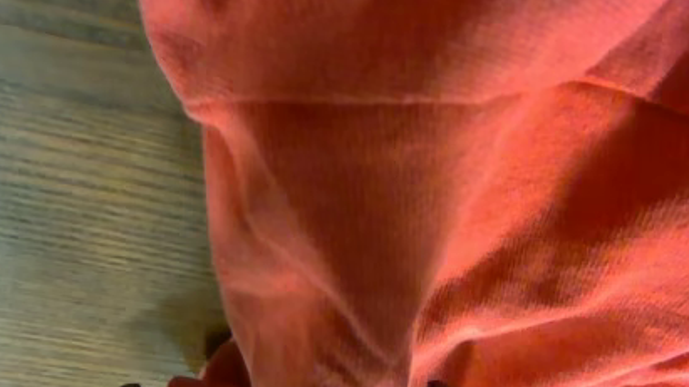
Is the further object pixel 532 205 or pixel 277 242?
pixel 532 205

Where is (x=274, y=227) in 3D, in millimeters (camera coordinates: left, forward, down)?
(10, 74, 5)

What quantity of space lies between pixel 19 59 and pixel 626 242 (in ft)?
0.335

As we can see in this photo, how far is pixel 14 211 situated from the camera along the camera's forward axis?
0.090m

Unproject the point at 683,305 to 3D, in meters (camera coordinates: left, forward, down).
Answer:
(-0.063, 0.107, 0.021)

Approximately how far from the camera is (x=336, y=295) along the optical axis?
7.6 centimetres

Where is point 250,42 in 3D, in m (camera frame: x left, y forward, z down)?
(0.011, 0.065, -0.018)

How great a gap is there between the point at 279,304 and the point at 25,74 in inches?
2.04

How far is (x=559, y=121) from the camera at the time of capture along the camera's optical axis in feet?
0.310

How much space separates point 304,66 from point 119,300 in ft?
0.224

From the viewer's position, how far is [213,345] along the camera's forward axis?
11.8cm

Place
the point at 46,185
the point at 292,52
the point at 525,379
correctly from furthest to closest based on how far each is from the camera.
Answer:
the point at 525,379
the point at 46,185
the point at 292,52

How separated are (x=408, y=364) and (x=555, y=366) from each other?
4.7 centimetres

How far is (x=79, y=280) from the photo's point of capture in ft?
0.330

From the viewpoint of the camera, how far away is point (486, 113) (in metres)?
0.073

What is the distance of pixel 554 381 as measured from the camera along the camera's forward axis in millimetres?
117

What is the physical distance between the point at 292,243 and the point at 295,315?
0.048 feet

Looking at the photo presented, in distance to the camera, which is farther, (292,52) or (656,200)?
(656,200)

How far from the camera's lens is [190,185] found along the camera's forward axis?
0.307ft

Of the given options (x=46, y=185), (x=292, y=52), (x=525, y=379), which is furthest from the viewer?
(x=525, y=379)

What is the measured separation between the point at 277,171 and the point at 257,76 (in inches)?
0.47

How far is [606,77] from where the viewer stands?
0.091 meters

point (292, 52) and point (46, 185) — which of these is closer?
point (292, 52)
